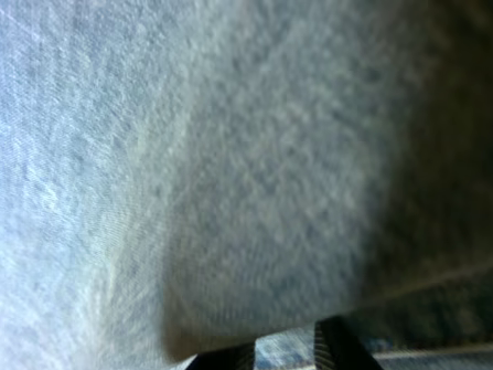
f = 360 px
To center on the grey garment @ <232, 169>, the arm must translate left.
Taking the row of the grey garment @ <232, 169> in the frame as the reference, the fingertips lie below it.
